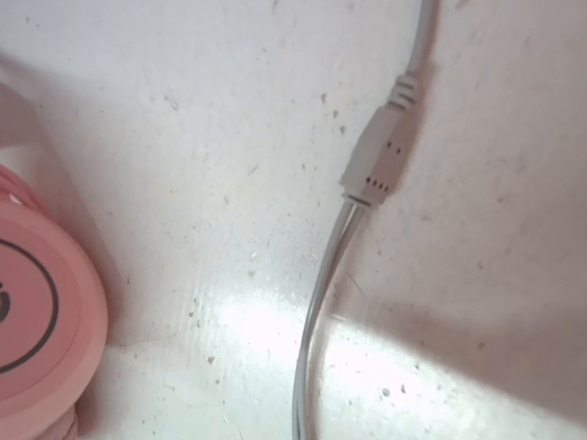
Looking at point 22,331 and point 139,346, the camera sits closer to point 22,331.
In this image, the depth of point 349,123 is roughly 0.121 m.
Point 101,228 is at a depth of 0.175 m.
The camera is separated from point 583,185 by 0.097 m.
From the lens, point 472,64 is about 0.105 m away.
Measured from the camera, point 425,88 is 0.111 m away.
